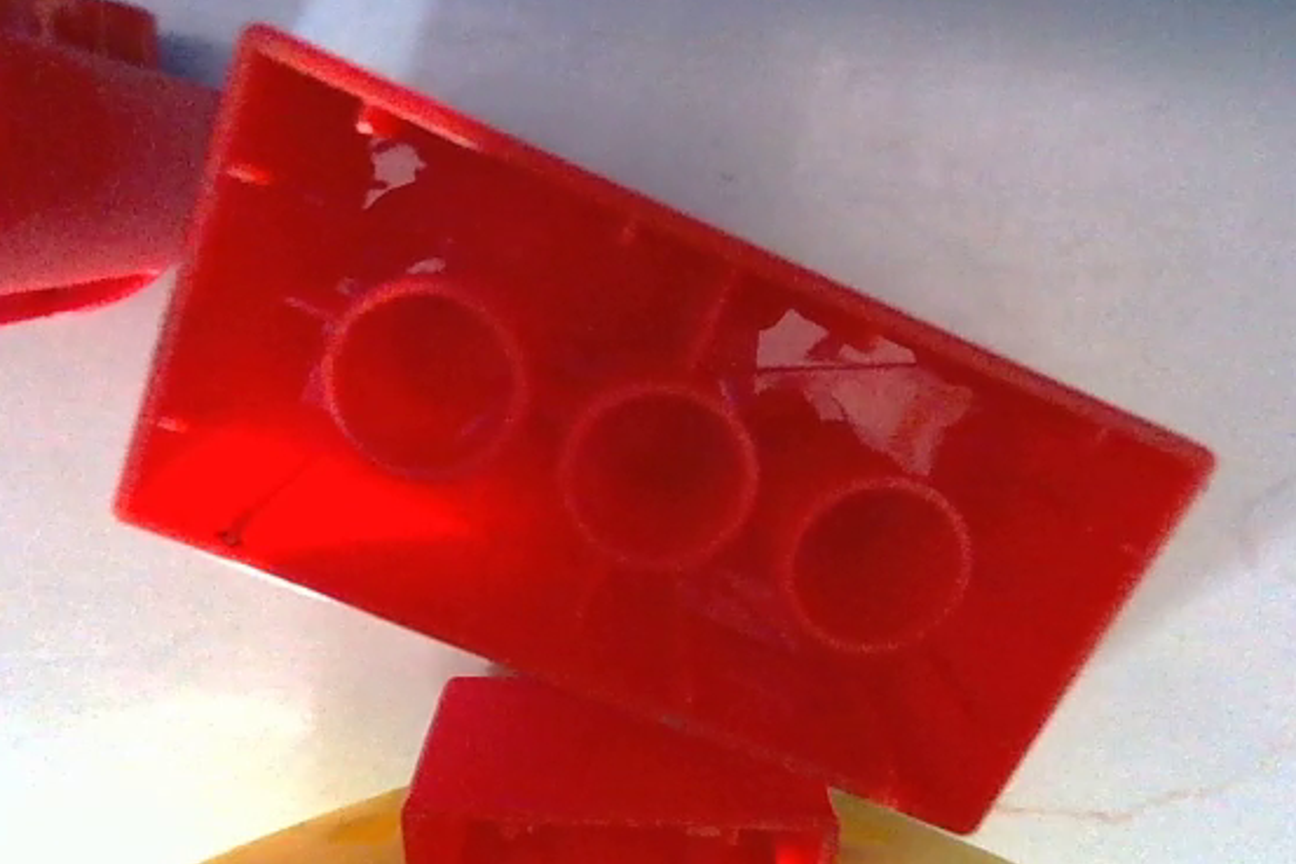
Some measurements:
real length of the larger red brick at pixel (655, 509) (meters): 0.067
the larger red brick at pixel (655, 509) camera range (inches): 2.4
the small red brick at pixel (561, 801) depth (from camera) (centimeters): 6.7
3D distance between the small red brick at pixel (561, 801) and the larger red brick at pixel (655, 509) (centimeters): 2.3
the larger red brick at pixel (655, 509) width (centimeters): 3.2
